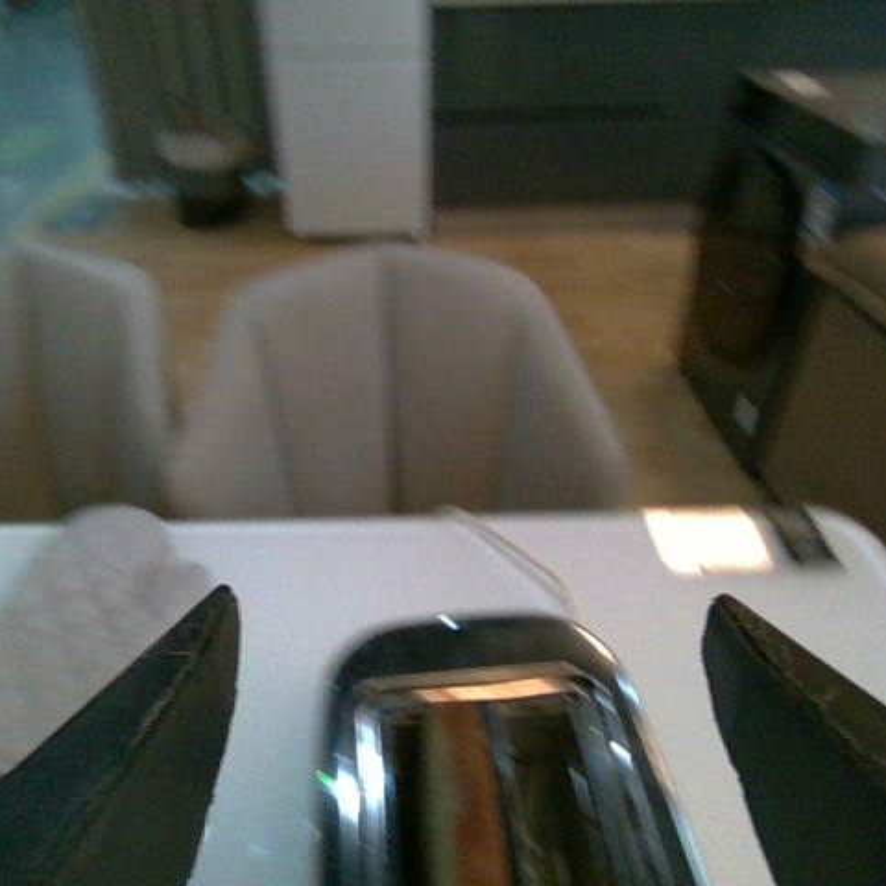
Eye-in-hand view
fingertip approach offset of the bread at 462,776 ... 13.4 centimetres
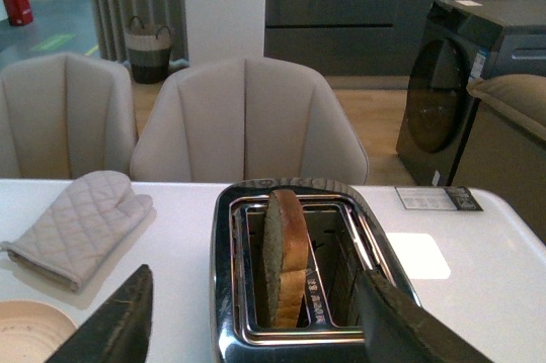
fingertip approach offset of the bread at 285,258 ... 15.7 centimetres
